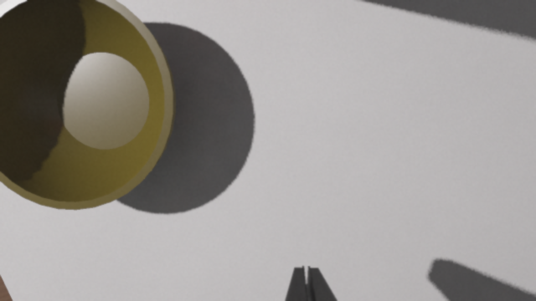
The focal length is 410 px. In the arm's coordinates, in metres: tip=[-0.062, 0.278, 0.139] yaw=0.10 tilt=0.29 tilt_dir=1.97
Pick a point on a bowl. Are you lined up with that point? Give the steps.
Bowl: at (79, 101)
Spot straight below the gripper: (306, 216)
Gap right in the image ≈ -0.098 m
Gap up in the image ≈ 0.047 m
Image right, in the arm's axes = (cos(yaw), sin(yaw)) = (cos(0.10), sin(0.10)) = (0.995, 0.100)
Image up, in the arm's axes = (-sin(yaw), cos(yaw)) = (-0.100, 0.995)
Move = gap right × image right + gap up × image up = -0.098 × (0.995, 0.100) + 0.047 × (-0.100, 0.995) = (-0.102, 0.037) m
Target = tip + move = (-0.062, 0.278) + (-0.102, 0.037) = (-0.164, 0.315) m
Length of the move = √((-0.102)² + 0.037²) = 0.109 m
Lined up (within 0.02 m)? 0.109 ≥ 0.02, so no
